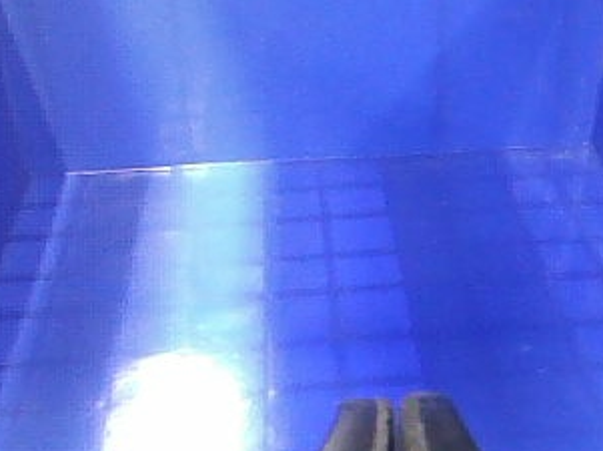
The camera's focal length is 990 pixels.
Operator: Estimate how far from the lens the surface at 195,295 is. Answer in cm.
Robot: About 46.2 cm.
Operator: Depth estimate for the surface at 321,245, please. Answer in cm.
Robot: Looks like 48.9 cm.
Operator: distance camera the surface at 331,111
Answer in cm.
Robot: It's 54.1 cm away.
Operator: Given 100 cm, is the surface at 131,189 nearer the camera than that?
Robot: Yep.
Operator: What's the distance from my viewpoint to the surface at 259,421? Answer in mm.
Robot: It's roughly 393 mm from the lens.
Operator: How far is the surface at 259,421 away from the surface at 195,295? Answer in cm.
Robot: Close to 8.9 cm.
